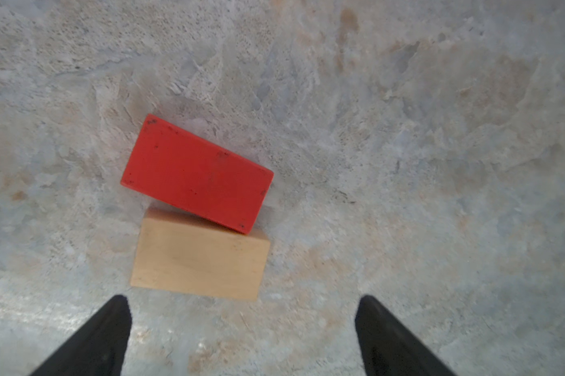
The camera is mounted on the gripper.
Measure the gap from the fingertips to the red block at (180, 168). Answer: 5.9 centimetres.
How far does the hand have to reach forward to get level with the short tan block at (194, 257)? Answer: 2.9 centimetres.
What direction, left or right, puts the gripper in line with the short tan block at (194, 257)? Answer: Left.
